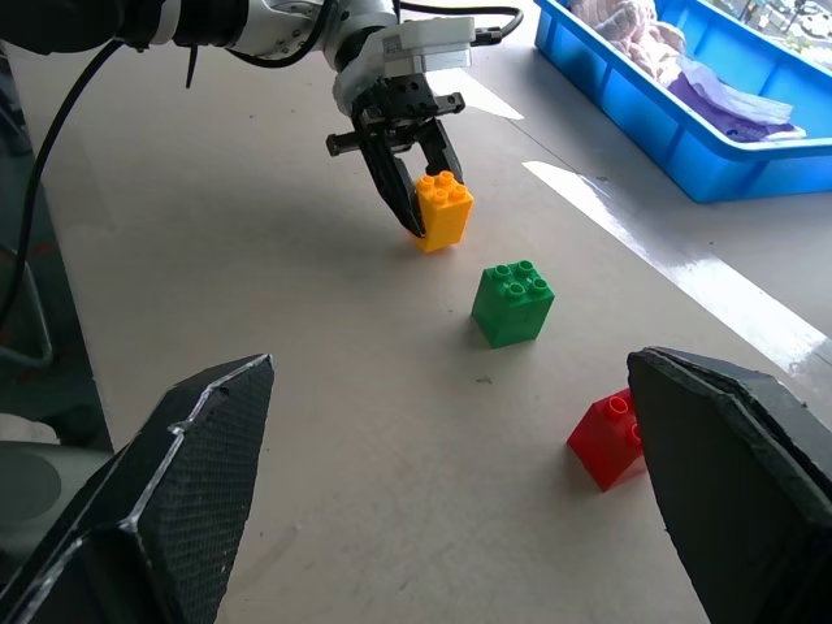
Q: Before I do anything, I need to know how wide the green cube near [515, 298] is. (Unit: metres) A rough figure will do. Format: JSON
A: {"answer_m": 0.05}
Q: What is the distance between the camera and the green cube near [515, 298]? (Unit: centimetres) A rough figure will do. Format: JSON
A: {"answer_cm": 28}
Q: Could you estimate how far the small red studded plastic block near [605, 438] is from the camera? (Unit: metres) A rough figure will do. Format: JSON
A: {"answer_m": 0.24}
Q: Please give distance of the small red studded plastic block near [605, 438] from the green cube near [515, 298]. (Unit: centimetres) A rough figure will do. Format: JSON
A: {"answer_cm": 8}
